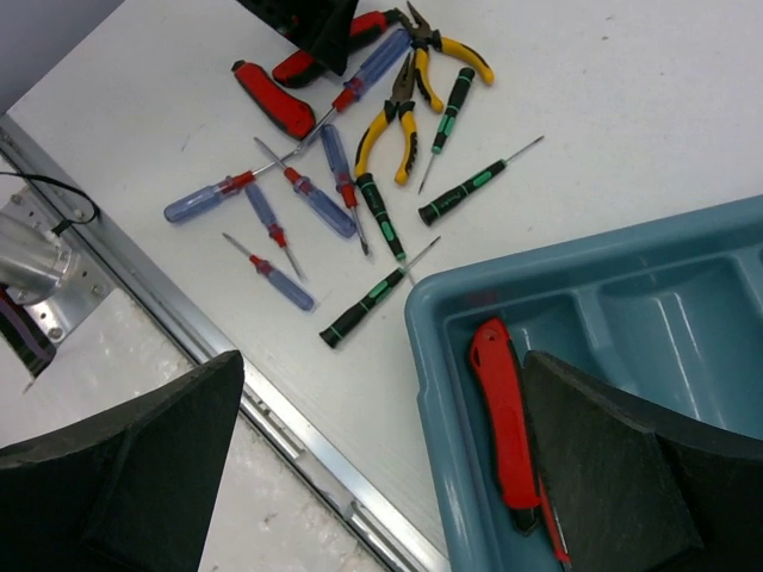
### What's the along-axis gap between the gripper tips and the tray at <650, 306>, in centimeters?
16.2 centimeters forward.

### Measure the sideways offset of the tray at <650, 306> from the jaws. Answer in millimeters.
It comes to 221 millimeters right.

